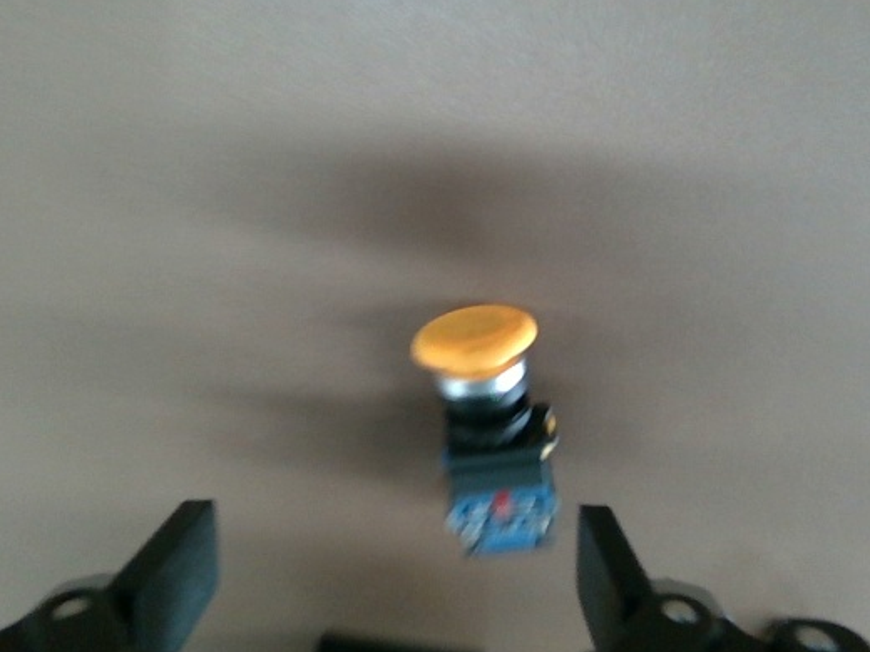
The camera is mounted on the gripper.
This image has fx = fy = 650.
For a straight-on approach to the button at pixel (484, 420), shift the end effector 0.023 m right and 0.012 m up.
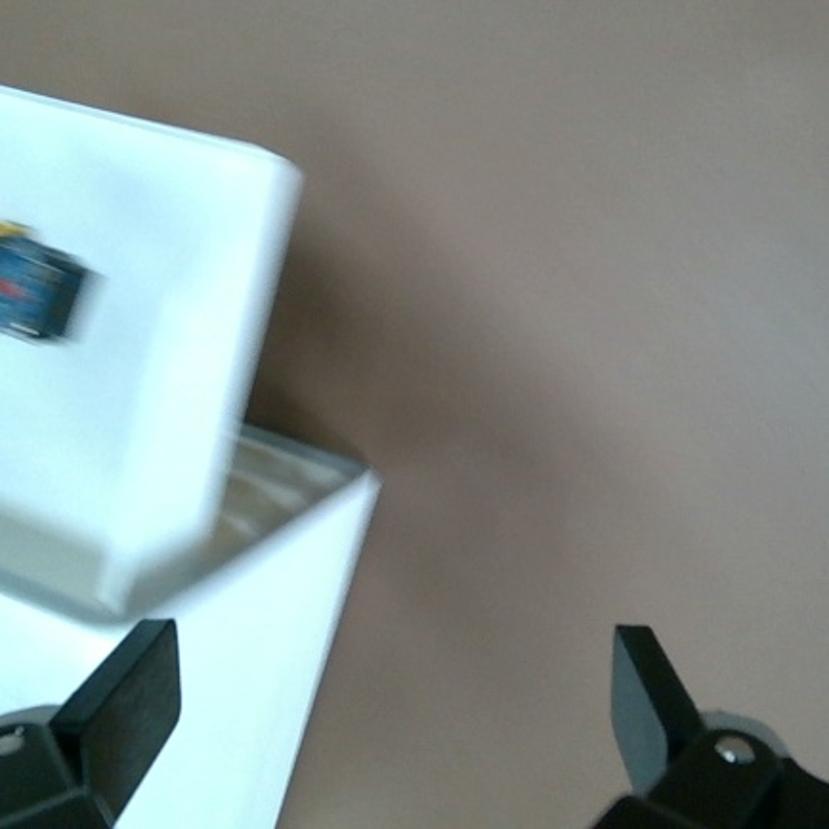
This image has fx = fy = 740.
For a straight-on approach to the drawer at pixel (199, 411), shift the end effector 0.097 m left and 0.025 m up.
